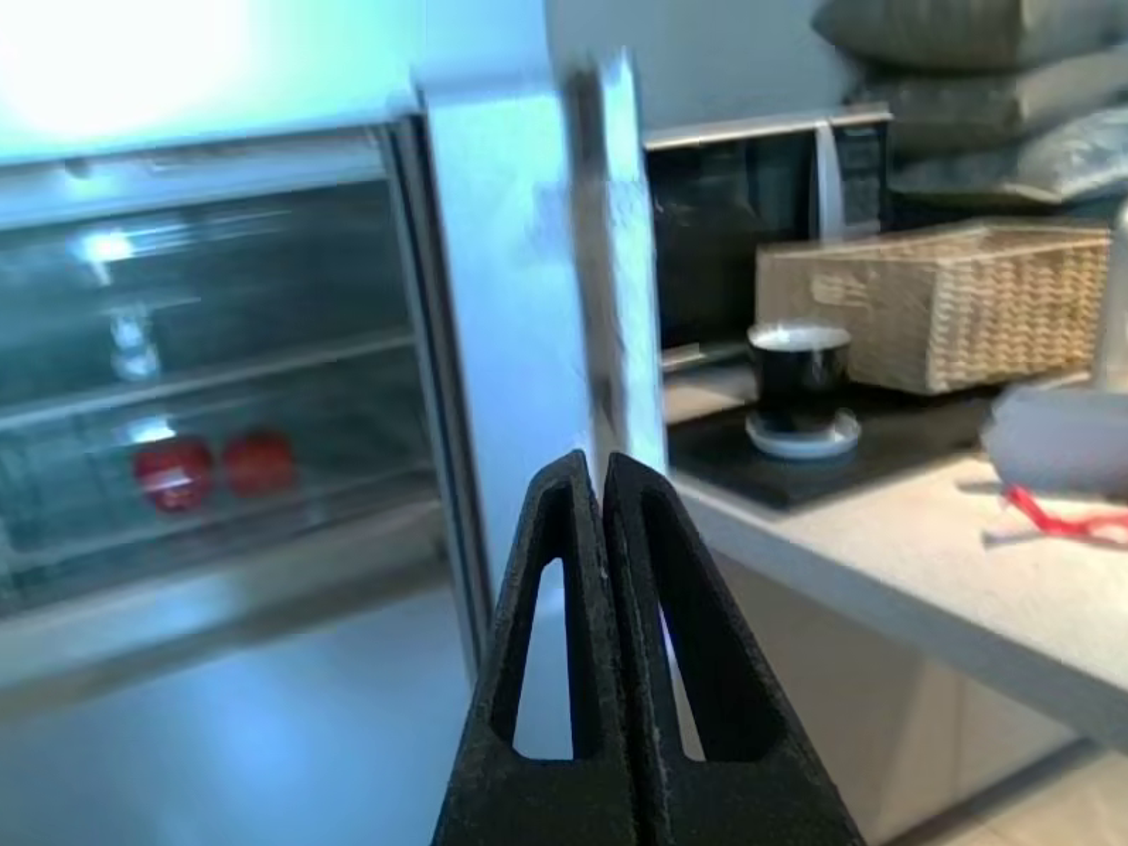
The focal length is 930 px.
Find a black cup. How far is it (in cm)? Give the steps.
Location: (797, 348)
Edges: (756, 376), (844, 376)
Size in the image = 844 − 756 = 88 px
Physical size ≈ 8.1 cm
Depth = focal length × physical size / size in the image = 930 × 8.1 / 88 = 85.6 cm
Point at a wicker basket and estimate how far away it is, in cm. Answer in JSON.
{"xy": [967, 302], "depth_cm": 91.6}
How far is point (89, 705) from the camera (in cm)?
73.5
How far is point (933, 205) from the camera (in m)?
1.521
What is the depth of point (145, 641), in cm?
80.4
